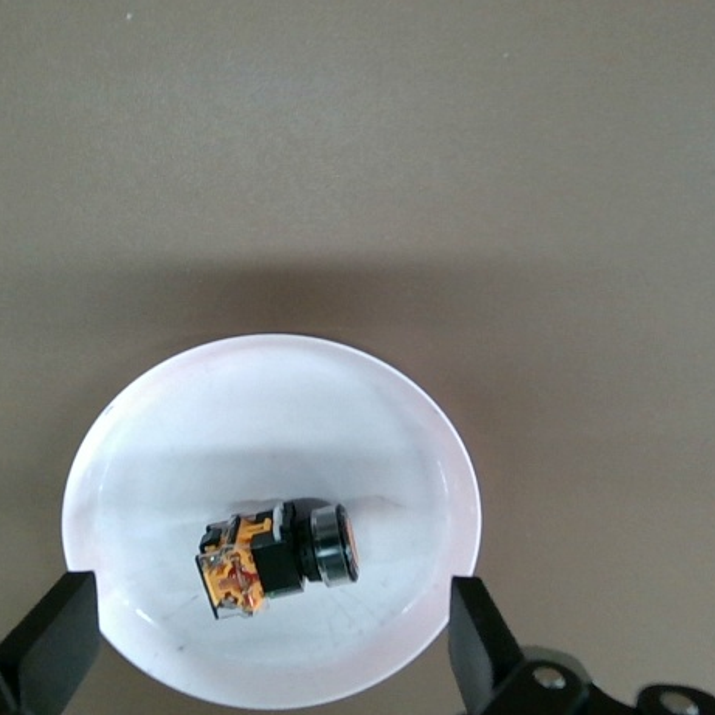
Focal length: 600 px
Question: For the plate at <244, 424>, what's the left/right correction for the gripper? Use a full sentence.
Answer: Lining my fingers up with the plate at <244, 424> takes a sideways move of 0.8 inches to the left.

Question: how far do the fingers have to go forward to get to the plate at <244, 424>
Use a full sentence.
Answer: The approach depth from the fingertips to the plate at <244, 424> is about 4.3 inches.

